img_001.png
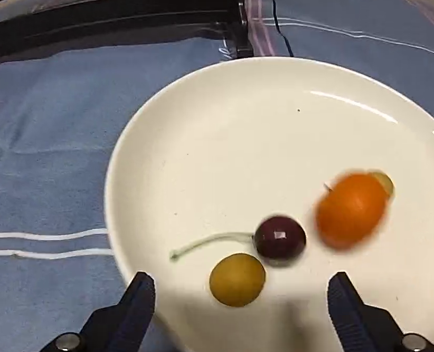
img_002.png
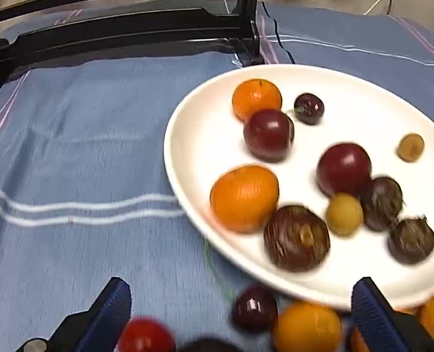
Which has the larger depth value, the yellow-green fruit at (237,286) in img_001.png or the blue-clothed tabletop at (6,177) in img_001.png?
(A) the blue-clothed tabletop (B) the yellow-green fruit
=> A
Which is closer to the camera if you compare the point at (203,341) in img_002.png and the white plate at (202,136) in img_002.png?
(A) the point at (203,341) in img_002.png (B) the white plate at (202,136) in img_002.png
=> A
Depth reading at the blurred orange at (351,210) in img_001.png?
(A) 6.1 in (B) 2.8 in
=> A
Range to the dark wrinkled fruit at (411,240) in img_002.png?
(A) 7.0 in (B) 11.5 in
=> A
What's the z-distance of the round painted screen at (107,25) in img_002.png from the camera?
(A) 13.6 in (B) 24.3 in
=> A
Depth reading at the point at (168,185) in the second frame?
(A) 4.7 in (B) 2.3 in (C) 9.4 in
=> C
